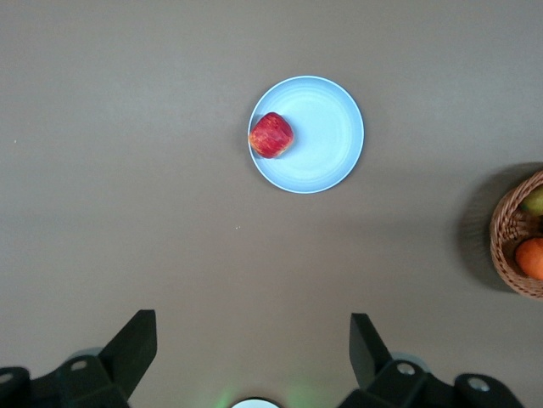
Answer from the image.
need to line up on the apple @ column 271, row 136, how much each way
A. 6 millimetres right, 143 millimetres down B. 6 millimetres right, 143 millimetres up
B
